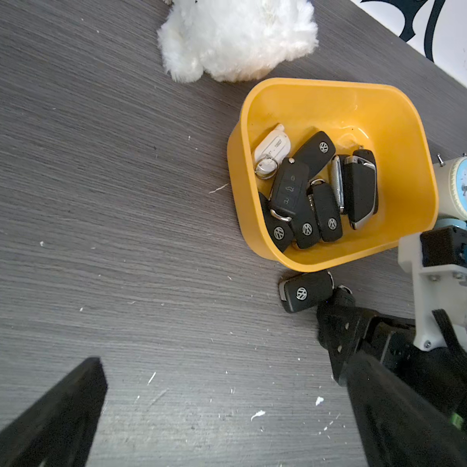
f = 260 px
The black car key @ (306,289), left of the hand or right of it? right
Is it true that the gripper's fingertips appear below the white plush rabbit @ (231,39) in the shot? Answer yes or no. yes
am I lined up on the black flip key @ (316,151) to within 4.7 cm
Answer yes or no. no
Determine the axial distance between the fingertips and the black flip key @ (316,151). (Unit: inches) about 9.7 in
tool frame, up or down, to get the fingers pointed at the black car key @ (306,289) down
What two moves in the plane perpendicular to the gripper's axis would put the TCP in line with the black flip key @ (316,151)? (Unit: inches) right by 4.3 in, up by 0.9 in
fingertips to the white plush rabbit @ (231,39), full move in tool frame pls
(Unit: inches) right by 0.3 in, up by 4.8 in, forward by 8.2 in
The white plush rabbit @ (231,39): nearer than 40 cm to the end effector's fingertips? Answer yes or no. yes
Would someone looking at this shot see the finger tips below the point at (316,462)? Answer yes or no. no
